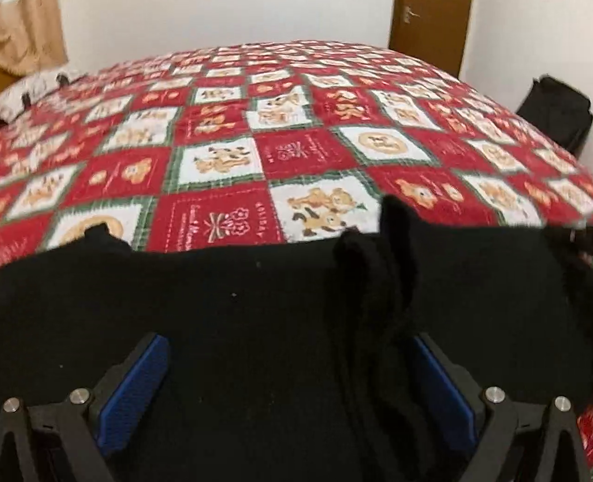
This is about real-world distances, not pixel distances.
line length the spot at (112, 370) to the spot at (336, 318) - 0.088 m
line length the spot at (318, 139) to the spot at (371, 159) - 0.064 m
line length the spot at (448, 182) to the spot at (98, 226) - 0.273 m
the spot at (98, 226) distance from lens - 0.145 m
measured depth of the spot at (371, 159) - 0.249 m
more distant: the spot at (448, 182) or the spot at (112, 370) - The spot at (448, 182)
